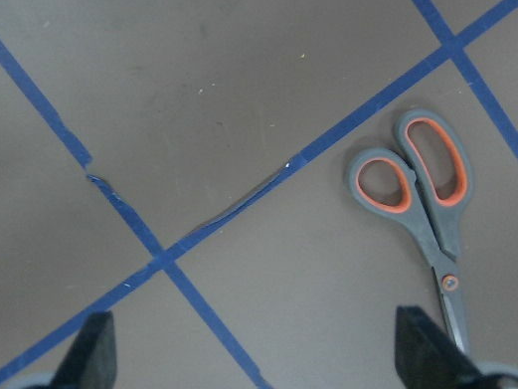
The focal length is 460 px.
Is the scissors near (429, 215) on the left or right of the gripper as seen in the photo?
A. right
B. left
A
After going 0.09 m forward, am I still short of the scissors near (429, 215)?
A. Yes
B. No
A
